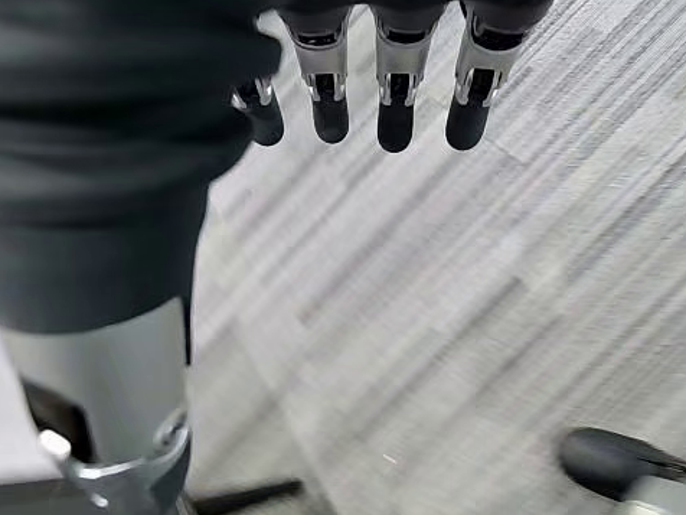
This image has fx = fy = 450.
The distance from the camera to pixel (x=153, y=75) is 54 mm.
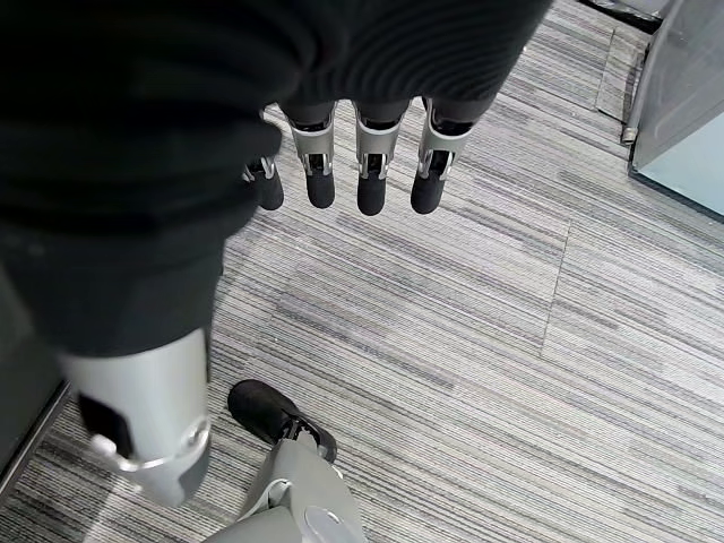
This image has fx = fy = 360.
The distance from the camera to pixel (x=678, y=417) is 599 mm.
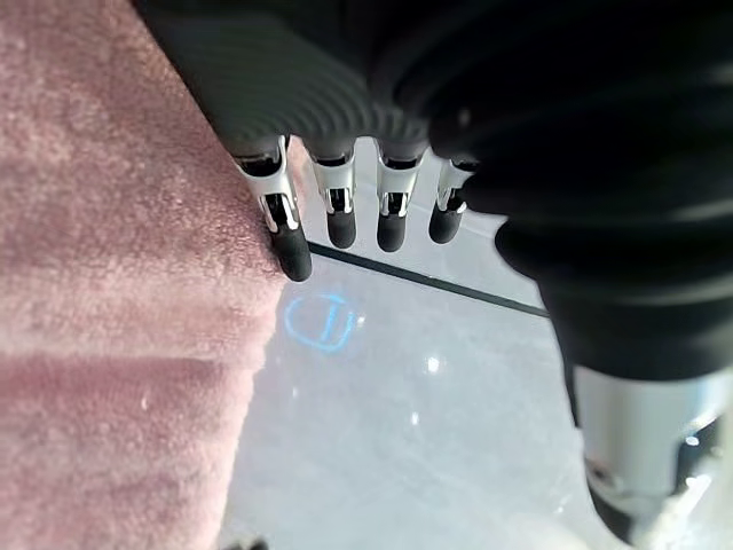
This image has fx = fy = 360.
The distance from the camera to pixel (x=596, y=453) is 93 mm.
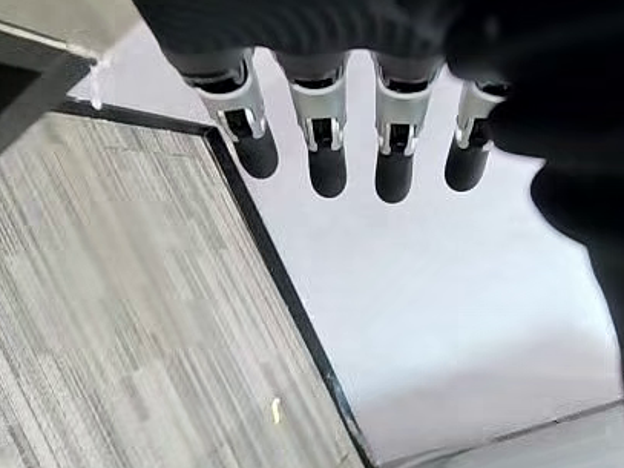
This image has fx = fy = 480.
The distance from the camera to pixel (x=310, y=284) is 1439 mm.
